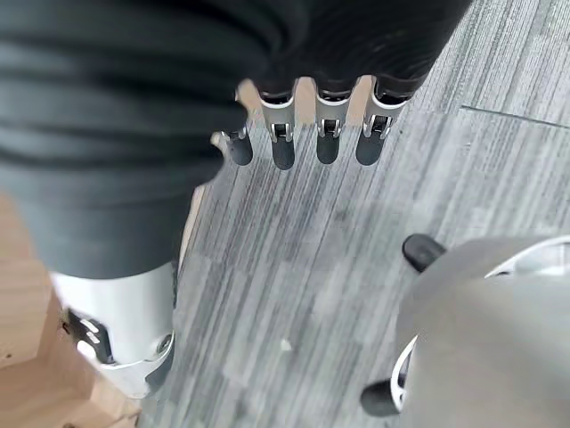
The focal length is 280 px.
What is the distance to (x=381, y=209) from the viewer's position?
2.017 feet

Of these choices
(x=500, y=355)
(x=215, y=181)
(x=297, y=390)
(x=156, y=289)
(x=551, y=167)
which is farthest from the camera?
(x=215, y=181)

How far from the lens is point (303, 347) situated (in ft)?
2.19

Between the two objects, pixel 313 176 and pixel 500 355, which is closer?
pixel 500 355

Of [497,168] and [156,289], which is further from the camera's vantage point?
[497,168]

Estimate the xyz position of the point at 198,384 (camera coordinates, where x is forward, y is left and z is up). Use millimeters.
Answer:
(763, 197, -428)

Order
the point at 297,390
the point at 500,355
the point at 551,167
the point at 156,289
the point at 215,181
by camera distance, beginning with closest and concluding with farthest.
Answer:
1. the point at 156,289
2. the point at 500,355
3. the point at 551,167
4. the point at 297,390
5. the point at 215,181

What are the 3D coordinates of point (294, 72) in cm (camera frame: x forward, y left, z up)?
(8.2, -0.7, 4.5)

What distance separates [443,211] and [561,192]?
0.20 meters

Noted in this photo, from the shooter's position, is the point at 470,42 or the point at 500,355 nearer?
the point at 500,355

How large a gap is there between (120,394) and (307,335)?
1.897 ft

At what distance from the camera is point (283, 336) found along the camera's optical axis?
0.69 m

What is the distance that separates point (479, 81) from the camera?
1.829 ft

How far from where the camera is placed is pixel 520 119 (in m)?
0.53

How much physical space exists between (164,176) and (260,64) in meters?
0.03

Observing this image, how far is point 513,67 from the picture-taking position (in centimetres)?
53.6

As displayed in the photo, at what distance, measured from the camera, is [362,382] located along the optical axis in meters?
0.62

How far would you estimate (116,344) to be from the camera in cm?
6.4

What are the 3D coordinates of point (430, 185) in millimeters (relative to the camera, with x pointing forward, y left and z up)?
(582, -335, 88)

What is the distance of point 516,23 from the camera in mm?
536

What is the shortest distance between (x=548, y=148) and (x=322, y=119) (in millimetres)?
620

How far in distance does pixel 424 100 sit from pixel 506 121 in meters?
0.16

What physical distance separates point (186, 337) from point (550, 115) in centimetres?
96.1
